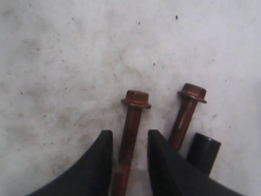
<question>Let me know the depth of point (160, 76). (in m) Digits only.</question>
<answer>0.143</answer>
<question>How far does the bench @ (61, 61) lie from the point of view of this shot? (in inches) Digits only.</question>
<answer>5.2</answer>
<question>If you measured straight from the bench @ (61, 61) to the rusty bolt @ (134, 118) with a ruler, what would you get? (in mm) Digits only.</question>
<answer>61</answer>
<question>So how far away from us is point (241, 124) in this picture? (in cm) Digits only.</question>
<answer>15.3</answer>
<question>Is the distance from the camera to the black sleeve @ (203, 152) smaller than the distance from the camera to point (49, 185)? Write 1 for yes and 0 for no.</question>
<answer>0</answer>
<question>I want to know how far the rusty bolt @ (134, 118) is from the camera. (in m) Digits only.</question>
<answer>0.129</answer>
